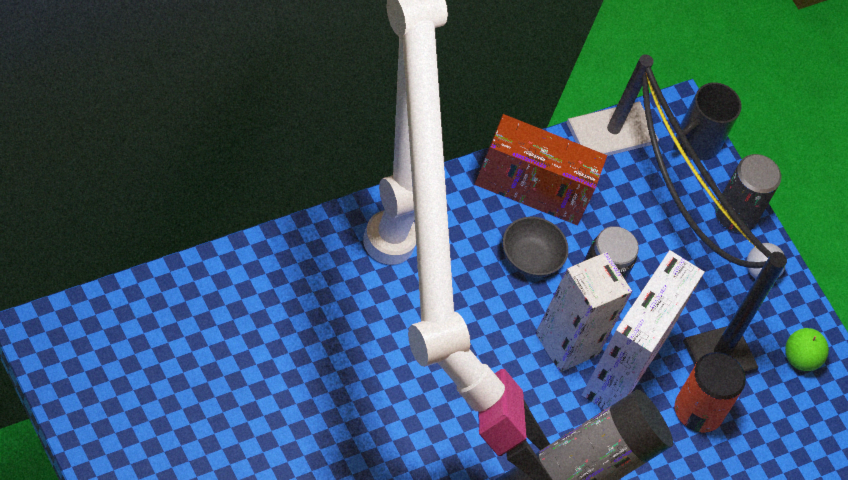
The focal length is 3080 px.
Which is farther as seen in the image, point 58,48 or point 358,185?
point 358,185

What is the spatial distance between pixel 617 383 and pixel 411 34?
23.15 inches

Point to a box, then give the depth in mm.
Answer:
(583,311), 4214 mm

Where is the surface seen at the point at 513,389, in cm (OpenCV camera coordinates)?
(11.8, 19.7, 406.6)

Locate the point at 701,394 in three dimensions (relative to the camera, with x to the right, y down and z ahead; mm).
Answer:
(384, 214, 4261)

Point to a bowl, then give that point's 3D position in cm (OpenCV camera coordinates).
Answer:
(535, 246), at (16.1, 0.9, 443.9)

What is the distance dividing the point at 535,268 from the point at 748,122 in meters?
1.48

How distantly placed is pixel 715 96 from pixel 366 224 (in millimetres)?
568

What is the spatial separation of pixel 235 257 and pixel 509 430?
1.825ft

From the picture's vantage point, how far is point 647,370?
4376mm

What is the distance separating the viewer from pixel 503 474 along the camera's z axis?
4107 mm

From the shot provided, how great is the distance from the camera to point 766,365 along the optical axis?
4.42 metres

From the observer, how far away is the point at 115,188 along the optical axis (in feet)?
15.12

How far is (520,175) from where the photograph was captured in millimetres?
4420

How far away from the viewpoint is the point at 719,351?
172.49 inches

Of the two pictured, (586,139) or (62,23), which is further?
(586,139)

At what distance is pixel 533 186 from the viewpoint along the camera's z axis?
443.2 cm

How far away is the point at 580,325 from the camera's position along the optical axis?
423.7cm

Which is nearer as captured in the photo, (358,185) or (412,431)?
(412,431)
